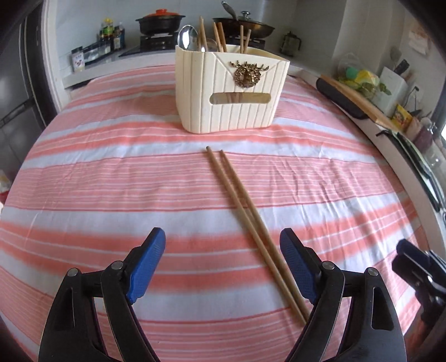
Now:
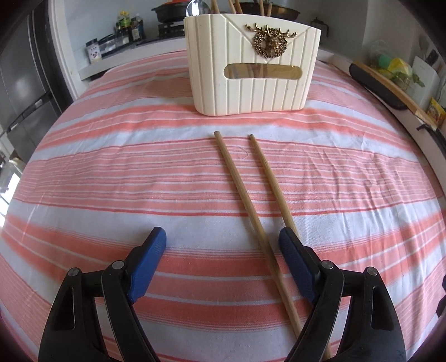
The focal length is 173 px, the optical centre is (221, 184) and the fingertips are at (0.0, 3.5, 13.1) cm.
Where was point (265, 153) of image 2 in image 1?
[240, 163]
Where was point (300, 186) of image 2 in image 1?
[268, 187]
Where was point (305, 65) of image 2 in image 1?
[274, 91]
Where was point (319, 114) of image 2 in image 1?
[284, 130]
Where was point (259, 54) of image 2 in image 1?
[238, 85]
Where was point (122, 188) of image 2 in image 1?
[130, 193]
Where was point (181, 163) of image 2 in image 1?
[178, 172]
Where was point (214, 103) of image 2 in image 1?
[199, 124]
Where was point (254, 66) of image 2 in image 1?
[233, 94]
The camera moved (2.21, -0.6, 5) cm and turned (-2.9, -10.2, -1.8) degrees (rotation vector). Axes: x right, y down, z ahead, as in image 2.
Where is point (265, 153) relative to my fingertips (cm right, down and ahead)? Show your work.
Same point in image 1: (240, 163)
Lens distortion: small
Corrected for the turn = (240, 163) rotated by (2.9, 10.2, 1.8) degrees = (273, 154)
Parallax in x = 273 - 265 = 8 px, too small to triangulate
Depth by eye ~ 16.1 cm
Right of the camera ~ 4.2 cm
Down from the camera ~ -3.0 cm
Offset = (right, down, depth) - fingertips = (4.2, -3.0, 16.1) - (0.0, 3.5, 13.1) = (4.2, -6.5, 3.0) cm
Between the fingers? no
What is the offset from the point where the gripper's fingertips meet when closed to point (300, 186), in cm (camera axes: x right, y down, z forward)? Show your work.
Same point in image 1: (268, 187)
Lens distortion: small
Corrected for the turn = (268, 187) rotated by (2.9, 10.2, 1.8) degrees = (303, 180)
Parallax in y = 180 - 186 = -6 px, too small to triangulate
Depth by eye ~ 13.9 cm
Right of the camera ~ 6.9 cm
Down from the camera ~ 0.2 cm
Offset = (right, down, depth) - fingertips = (6.9, 0.2, 13.9) - (0.0, 3.5, 13.1) = (6.9, -3.3, 0.8) cm
Between the fingers? no
